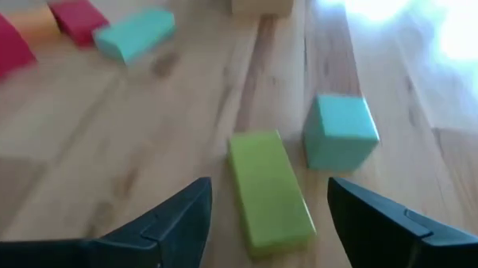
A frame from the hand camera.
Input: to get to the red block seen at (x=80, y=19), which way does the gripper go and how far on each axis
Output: left by 0.147 m, up by 0.076 m, forward by 0.133 m
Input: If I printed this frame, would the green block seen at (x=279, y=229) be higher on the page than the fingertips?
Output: no
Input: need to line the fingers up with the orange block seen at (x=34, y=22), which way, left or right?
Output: left
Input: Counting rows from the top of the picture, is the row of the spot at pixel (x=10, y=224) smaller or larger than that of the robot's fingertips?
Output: larger
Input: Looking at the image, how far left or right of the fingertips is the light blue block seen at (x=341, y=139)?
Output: right by 0.035 m
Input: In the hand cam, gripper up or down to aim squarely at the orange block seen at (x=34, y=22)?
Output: up
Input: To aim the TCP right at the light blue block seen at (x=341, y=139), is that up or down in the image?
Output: up
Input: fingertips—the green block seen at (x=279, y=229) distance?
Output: 0.019 m
